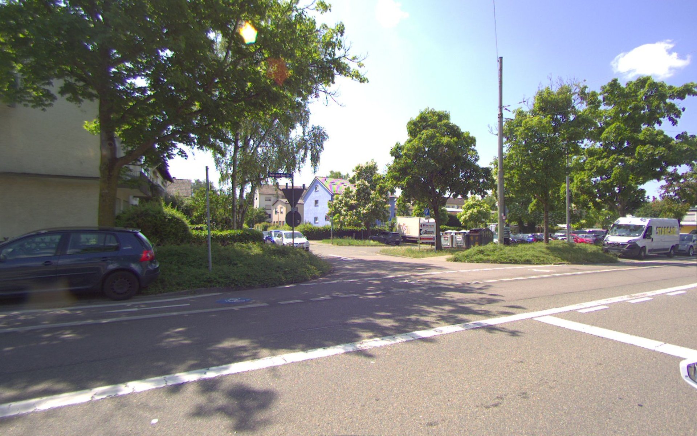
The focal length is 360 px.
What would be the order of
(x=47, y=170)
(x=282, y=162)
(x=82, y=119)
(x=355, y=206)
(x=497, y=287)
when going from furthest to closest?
(x=355, y=206) > (x=282, y=162) > (x=47, y=170) > (x=82, y=119) > (x=497, y=287)

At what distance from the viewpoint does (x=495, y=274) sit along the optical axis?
1128cm

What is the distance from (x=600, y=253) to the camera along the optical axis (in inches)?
780

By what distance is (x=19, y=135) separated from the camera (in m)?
14.3

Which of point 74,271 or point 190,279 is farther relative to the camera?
point 190,279

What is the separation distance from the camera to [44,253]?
22.9 ft

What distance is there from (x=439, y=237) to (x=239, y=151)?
66.3 feet

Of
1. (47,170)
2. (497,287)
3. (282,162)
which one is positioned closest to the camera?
(497,287)

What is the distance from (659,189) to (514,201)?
25.5 meters

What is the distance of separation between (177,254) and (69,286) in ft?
10.8

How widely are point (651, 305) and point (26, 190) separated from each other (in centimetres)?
2043

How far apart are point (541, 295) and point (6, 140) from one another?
19.4 meters

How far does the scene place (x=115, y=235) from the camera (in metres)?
7.74

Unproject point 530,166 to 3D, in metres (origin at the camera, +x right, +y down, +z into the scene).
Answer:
(10.66, -3.09, 21.30)

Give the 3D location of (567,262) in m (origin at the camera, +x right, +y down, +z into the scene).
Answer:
(9.84, 1.83, 16.21)

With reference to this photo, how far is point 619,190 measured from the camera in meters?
25.1

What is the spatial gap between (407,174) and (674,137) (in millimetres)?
16460

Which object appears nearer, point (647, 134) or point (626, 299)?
point (626, 299)

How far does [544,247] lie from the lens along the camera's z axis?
19.2 m

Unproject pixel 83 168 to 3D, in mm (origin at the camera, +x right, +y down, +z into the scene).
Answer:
(-11290, -2120, 15092)

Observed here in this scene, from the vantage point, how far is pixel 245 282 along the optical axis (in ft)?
30.9

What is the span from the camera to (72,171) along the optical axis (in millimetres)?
14984

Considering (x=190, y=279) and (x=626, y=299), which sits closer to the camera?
(x=626, y=299)
